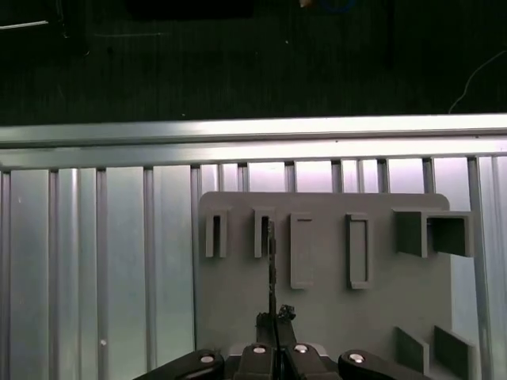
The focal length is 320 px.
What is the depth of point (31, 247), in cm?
25.5
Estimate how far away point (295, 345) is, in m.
0.12
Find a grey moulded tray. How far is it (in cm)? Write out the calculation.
Pixel: (363, 260)
Endpoints: (196, 284), (450, 286)
Size in the image = sqrt((450 - 196)^2 + (286 - 284)^2) = 254 px
Actual size ≈ 20.8 cm
Depth = focal length * actual size / size in the image = 320 * 20.8 / 254 = 26.2 cm
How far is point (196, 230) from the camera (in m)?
0.26
